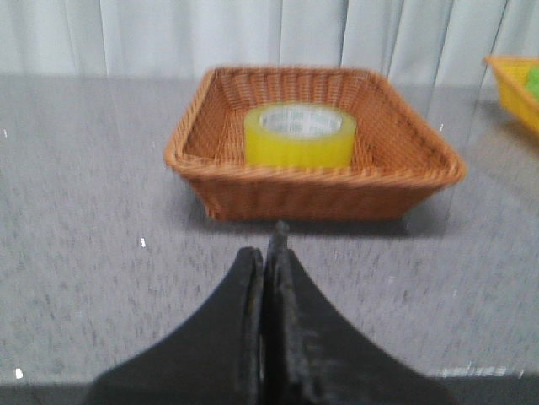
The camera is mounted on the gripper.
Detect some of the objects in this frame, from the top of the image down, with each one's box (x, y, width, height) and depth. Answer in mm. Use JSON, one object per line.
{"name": "yellow basket", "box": [484, 56, 55, 80], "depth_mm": 641}
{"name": "brown wicker basket", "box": [164, 68, 302, 152], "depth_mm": 415}
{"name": "yellow tape roll", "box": [244, 103, 112, 65], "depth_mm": 367}

